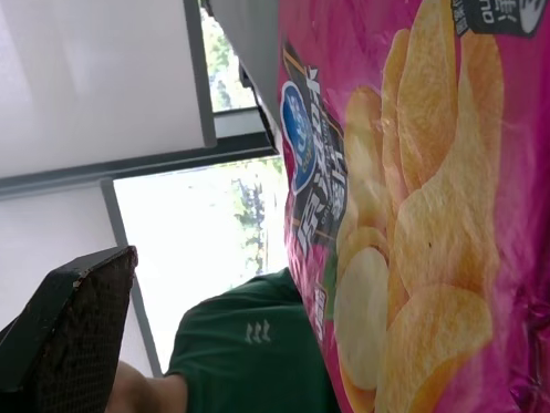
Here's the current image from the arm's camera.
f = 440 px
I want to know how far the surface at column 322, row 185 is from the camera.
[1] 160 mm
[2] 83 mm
[1]
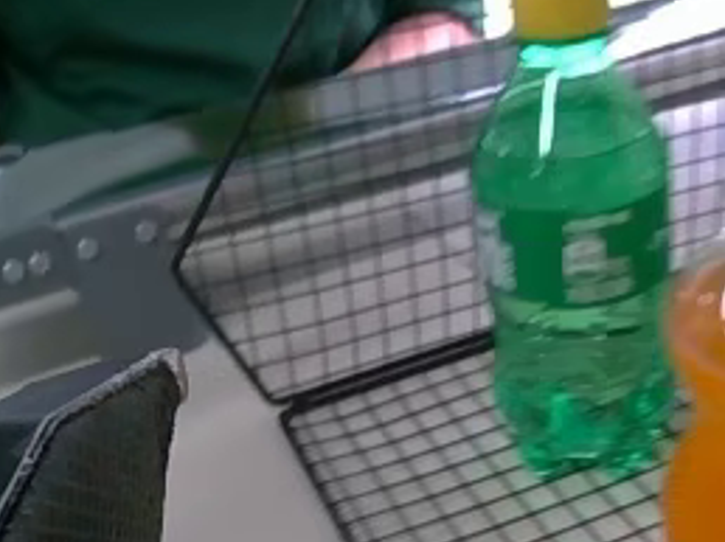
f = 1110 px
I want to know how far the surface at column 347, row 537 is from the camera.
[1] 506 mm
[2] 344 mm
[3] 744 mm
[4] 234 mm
[2]
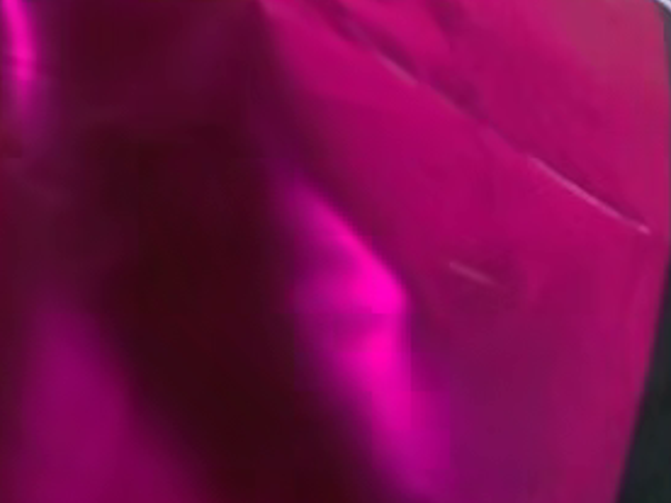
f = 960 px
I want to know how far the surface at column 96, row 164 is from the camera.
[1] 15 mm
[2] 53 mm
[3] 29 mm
[2]
